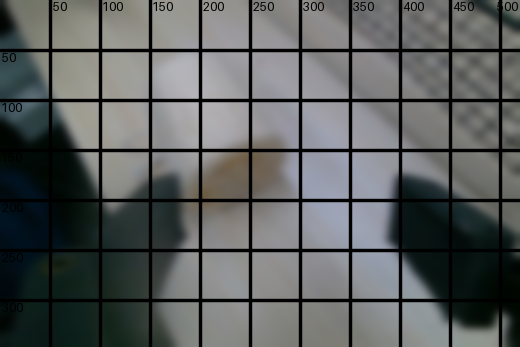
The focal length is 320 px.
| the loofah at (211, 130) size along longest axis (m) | 0.090 |
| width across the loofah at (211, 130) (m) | 0.055 |
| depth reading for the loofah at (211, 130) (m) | 0.149 |
